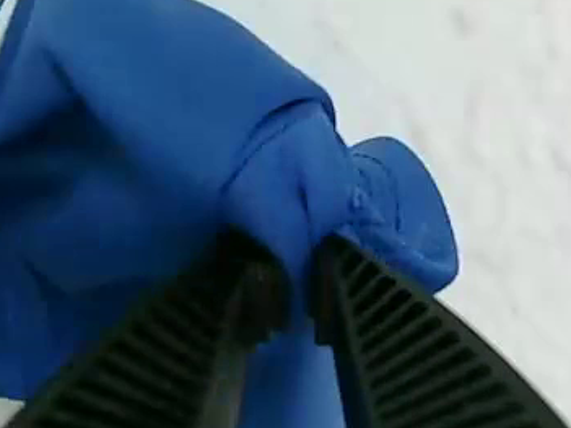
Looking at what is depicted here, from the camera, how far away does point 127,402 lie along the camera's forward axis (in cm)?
9.3

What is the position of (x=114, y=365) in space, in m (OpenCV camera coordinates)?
(-0.022, 0.019, 0.097)

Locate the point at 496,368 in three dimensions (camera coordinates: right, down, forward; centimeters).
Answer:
(2.7, 2.0, 9.4)

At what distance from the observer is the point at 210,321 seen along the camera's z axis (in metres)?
0.108

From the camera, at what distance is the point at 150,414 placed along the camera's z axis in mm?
92

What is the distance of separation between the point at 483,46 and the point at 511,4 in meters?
0.014

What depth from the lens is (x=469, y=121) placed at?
21.5cm

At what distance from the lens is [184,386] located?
0.097m

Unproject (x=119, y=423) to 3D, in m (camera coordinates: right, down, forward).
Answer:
(-0.019, 0.024, 0.091)

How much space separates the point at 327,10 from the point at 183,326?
0.134 meters

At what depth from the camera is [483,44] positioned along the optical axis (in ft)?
0.686

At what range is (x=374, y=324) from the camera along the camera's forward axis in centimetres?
10.6

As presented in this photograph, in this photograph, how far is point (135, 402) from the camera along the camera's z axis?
93 mm

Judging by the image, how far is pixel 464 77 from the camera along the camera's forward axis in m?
0.212

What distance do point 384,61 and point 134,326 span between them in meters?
0.135

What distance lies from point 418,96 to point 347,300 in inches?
4.69
